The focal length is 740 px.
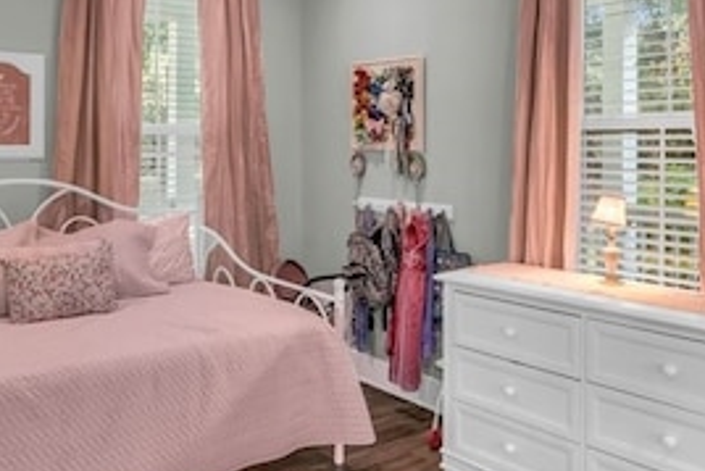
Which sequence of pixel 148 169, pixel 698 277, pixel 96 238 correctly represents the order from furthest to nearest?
pixel 148 169, pixel 96 238, pixel 698 277

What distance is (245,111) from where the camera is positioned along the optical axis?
4.49 m

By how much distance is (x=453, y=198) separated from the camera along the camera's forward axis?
12.6 feet

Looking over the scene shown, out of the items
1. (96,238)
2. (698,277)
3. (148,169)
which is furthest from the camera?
(148,169)

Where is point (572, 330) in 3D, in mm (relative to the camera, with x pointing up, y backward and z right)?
(-321, -2717, 785)

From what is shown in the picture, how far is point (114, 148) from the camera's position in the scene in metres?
3.97

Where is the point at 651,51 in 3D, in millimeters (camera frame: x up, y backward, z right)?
(759, -2936, 1216)

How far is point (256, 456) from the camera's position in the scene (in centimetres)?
308

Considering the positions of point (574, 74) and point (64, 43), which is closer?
point (574, 74)

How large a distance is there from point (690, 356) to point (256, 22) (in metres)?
3.16

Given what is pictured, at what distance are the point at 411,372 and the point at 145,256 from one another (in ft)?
4.76

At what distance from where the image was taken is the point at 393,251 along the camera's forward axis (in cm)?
402

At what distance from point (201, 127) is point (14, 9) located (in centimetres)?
120

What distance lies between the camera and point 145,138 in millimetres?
4249

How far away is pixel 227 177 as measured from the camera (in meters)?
4.45

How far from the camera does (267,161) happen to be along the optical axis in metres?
4.56

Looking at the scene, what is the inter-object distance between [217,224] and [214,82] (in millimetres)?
850

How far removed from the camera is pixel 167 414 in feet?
9.22

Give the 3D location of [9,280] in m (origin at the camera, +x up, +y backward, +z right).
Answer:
(-0.17, -3.18, -1.45)

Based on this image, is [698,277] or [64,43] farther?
[64,43]

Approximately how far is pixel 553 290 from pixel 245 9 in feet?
8.81

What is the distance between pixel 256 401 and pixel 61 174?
172cm

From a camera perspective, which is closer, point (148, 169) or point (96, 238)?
point (96, 238)
